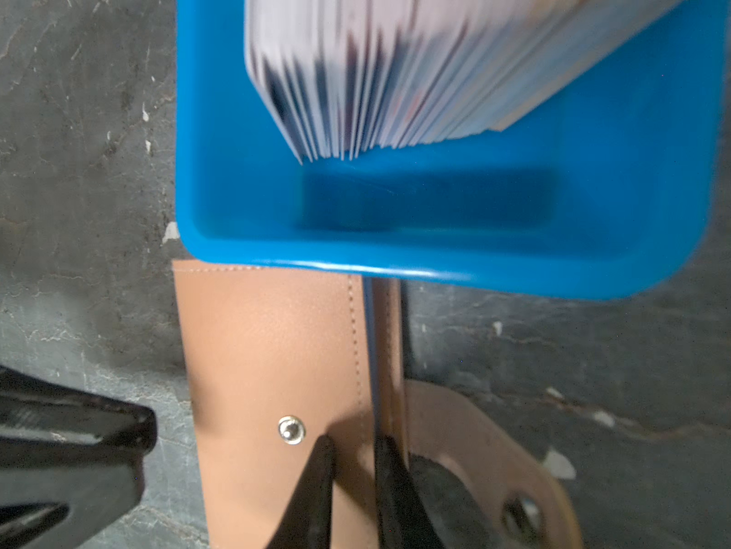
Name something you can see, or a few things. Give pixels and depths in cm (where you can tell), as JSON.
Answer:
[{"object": "snap stud", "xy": [290, 429], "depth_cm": 9.9}, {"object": "blue tray", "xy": [411, 280]}, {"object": "credit cards", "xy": [411, 71], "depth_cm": 5.1}]

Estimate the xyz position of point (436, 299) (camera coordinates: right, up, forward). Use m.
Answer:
(0.021, -0.007, 0.094)

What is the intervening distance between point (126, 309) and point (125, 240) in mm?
32

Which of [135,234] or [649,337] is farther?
[135,234]

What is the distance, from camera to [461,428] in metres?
0.092

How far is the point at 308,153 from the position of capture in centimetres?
9.3

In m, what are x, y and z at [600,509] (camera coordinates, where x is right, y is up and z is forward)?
(0.061, -0.057, 0.081)

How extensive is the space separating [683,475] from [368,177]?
10.7cm

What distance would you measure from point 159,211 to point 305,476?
12.4 centimetres

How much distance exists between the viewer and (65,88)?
160mm

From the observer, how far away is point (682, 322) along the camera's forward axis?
0.239 feet

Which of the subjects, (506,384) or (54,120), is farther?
(54,120)

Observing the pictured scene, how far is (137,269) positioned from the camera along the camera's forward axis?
0.479 feet

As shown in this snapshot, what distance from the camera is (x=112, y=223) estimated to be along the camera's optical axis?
0.497 feet

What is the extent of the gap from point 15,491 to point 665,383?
15.5 centimetres

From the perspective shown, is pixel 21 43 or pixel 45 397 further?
pixel 21 43

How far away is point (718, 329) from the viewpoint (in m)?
0.071

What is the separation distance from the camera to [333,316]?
0.296ft
